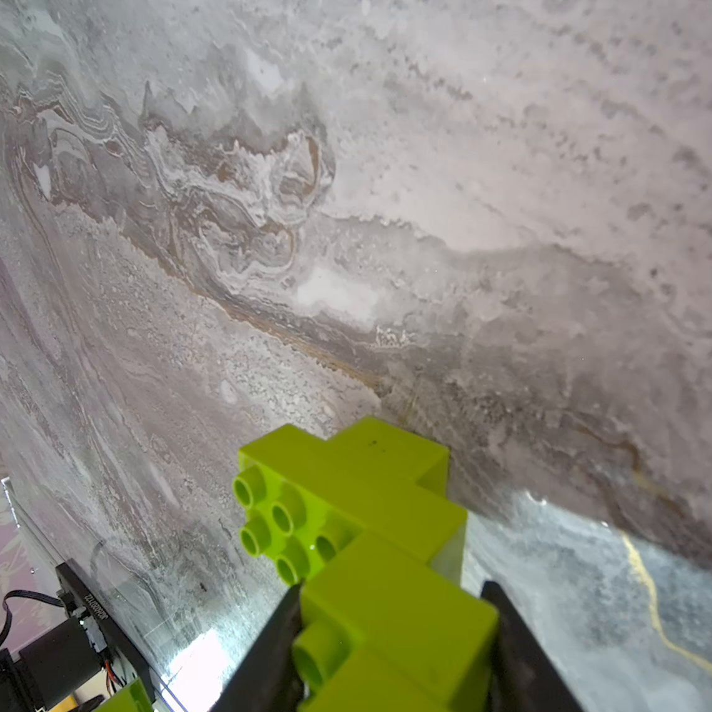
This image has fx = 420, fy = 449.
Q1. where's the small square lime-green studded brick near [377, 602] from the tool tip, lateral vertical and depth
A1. 0.3 centimetres left, 1.8 centimetres up and 1.2 centimetres back, relative to the hand.

